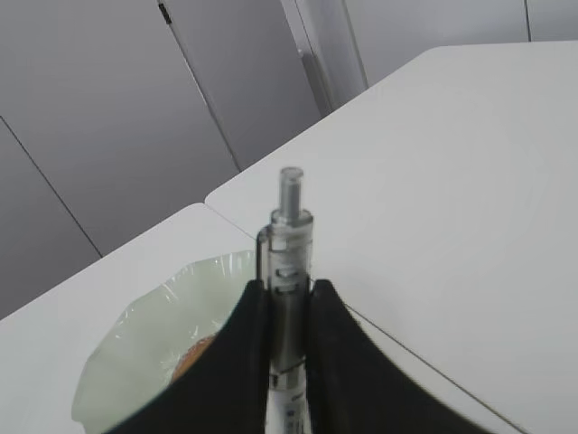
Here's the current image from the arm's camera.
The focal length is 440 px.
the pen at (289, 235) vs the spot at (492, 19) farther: The spot at (492, 19)
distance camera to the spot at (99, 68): 996 mm
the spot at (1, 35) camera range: 895 mm
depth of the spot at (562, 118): 552 mm
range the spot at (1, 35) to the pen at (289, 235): 1040 mm
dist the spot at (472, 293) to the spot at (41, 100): 953 mm
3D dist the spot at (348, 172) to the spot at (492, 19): 464 mm
